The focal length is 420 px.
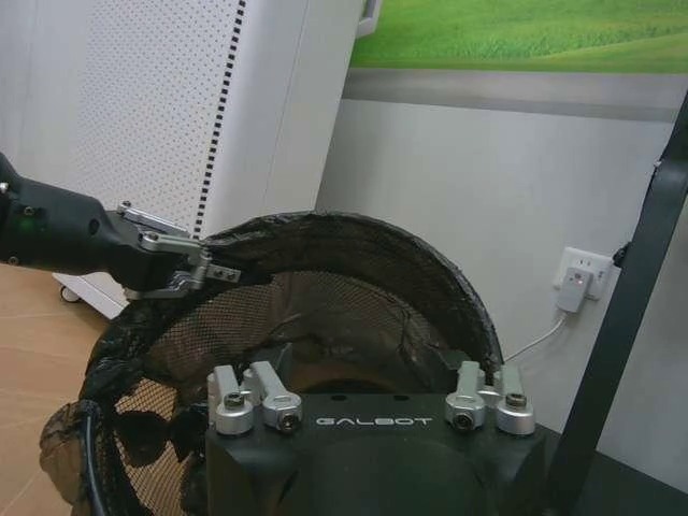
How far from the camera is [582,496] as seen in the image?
0.612 metres

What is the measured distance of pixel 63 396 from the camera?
681 millimetres

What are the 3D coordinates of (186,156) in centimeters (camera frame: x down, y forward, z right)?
(-18.4, 73.5, -26.8)

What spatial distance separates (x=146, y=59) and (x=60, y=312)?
605 mm

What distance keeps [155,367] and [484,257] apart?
790 mm

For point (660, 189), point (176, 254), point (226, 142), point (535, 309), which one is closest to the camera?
point (176, 254)

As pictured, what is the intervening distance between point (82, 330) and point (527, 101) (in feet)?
3.535

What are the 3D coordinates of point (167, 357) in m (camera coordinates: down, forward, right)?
(0.069, 0.302, -0.124)

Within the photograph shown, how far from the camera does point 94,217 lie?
0.238 m

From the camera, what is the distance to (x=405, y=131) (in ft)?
3.471

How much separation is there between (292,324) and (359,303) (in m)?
0.059

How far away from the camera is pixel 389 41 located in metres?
1.084

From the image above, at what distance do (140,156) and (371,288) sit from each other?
2.263 ft

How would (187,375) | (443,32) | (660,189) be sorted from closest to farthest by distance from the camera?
1. (187,375)
2. (660,189)
3. (443,32)

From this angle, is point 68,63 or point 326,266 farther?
point 68,63

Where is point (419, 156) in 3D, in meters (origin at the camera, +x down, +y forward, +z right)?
(-0.259, 1.035, 0.198)

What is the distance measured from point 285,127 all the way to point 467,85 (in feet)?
1.514

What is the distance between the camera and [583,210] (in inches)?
32.28

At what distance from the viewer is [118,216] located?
26.6cm

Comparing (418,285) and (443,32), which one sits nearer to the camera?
(418,285)

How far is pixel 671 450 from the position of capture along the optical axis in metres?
0.732

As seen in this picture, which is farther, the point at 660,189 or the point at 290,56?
the point at 290,56

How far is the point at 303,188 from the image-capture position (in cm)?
88.0
